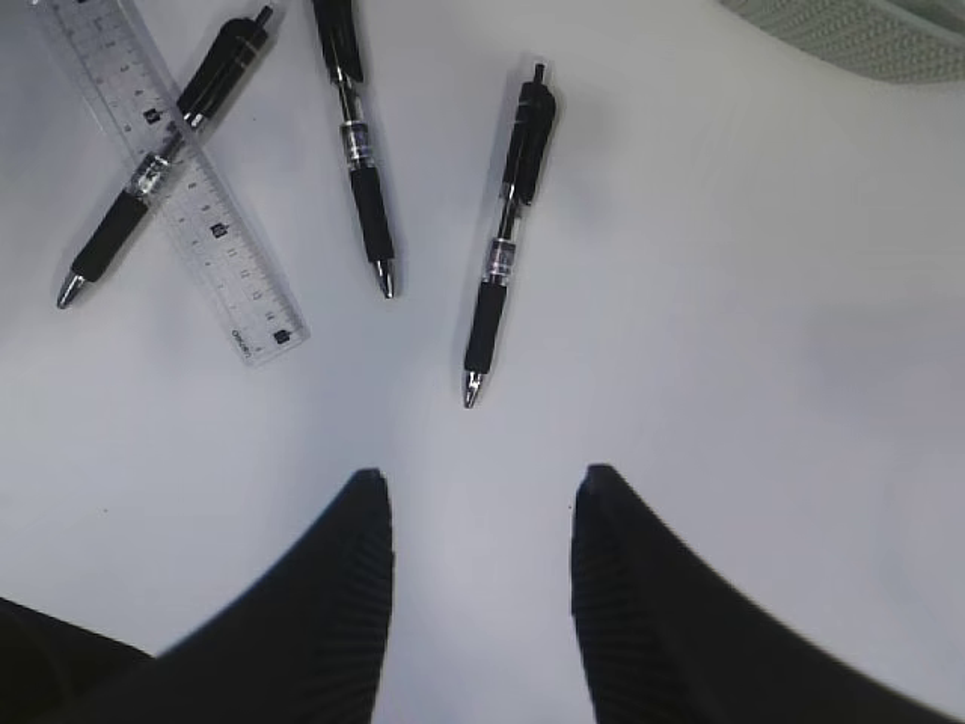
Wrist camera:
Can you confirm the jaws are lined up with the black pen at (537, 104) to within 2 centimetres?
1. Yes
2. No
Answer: 2.
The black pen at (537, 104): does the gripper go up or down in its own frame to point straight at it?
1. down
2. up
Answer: 2.
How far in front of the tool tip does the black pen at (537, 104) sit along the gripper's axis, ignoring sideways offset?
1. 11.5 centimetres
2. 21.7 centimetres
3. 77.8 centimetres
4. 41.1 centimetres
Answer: 2.
